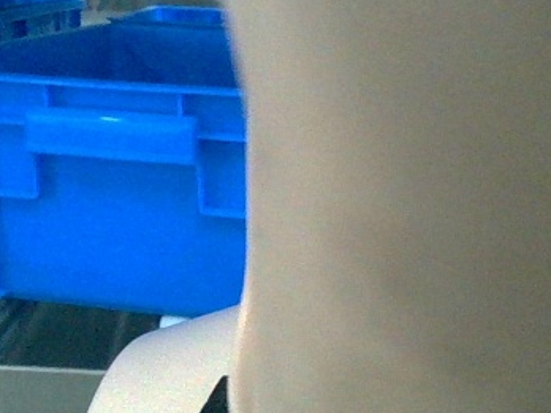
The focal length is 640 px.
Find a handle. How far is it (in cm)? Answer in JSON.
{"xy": [155, 140], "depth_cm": 35.4}
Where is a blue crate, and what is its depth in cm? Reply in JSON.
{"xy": [78, 157], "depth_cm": 38.6}
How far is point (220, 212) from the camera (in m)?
0.375
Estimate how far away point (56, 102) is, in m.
0.378
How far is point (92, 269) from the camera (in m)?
0.418
